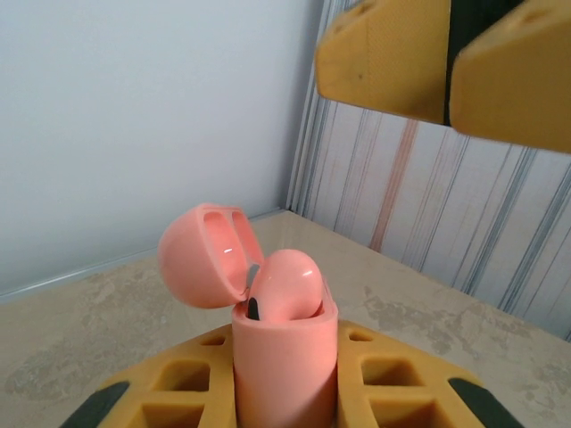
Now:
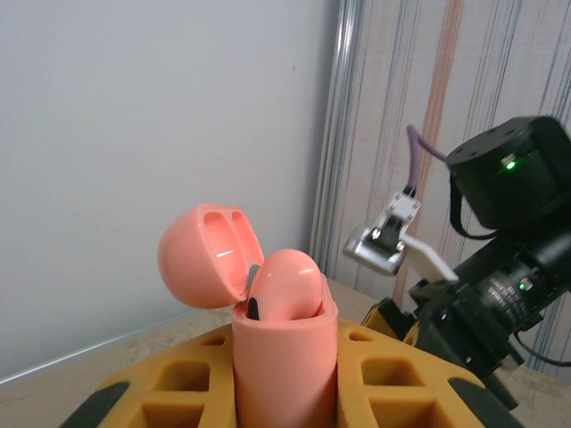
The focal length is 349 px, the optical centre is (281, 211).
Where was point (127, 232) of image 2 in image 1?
[87, 155]
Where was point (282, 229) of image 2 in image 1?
[261, 166]
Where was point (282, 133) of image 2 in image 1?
[267, 56]
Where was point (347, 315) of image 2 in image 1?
[327, 256]
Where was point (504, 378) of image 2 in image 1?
[479, 320]
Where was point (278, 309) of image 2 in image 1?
moved
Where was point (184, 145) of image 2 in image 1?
[155, 57]
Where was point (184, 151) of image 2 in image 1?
[155, 64]
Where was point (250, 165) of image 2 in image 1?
[230, 90]
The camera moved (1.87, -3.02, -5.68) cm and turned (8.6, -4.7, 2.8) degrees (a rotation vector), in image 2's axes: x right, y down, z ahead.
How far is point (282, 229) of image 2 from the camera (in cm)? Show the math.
In image 1: (261, 166)
Lens distortion: small
With the camera's turn undone = (261, 166) rotated by (-8.6, 4.7, -2.8) degrees = (289, 219)
Parallax in y = 219 - 229 = -10 px
Pixels from centre = 219 - 211 = 8 px
Depth = (focal length × move down - pixels from centre × move ahead) / parallax = (349 × (-3.02) - 8 × (-5.68)) / (-10) = (-1053.98 - (-45.44)) / (-10) = -1008.54 / (-10) = 100.9 cm
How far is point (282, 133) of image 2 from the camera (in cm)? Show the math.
In image 1: (267, 56)
Lens distortion: small
With the camera's turn undone = (267, 56) rotated by (-8.6, 4.7, -2.8) degrees = (290, 115)
Parallax in y = 115 - 133 = -18 px
Pixels from centre = 115 - 211 = -96 px
Depth = (focal length × move down - pixels from centre × move ahead) / parallax = (349 × (-3.02) - (-96) × (-5.68)) / (-18) = (-1053.98 - 545.28) / (-18) = -1599.26 / (-18) = 88.8 cm
